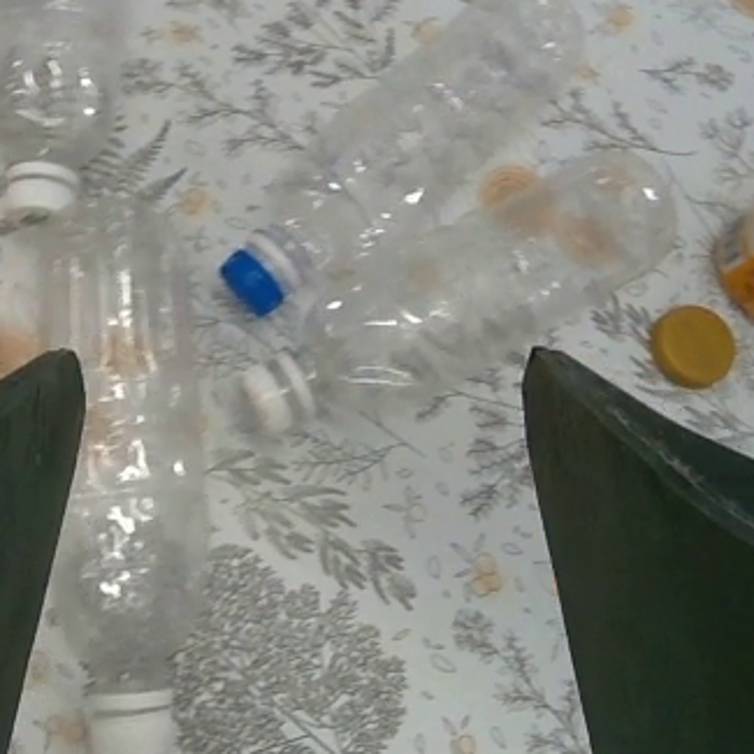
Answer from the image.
Measuring in pixels up from the bottom edge of the photo, is the yellow cap at column 694, row 346 at a greater height than the white cap at column 128, row 720?
a. yes
b. no
-> a.
If this photo were printed on clear film and viewed from the back, would the yellow cap at column 694, row 346 be on the left or right of the white cap at column 128, row 720?
a. left
b. right
-> a.
Pulling a string tight with the yellow cap at column 694, row 346 as the anchor and the white cap at column 128, row 720 as the far end, which way does it stretch in the image, left or right?
a. right
b. left
-> b.
If you scatter-plot the objects' pixel coordinates on matplotlib's default y-up axes without inverting them, which of the white cap at column 128, row 720 or the yellow cap at column 694, row 346 is plotted lower?
a. the white cap
b. the yellow cap
-> b.
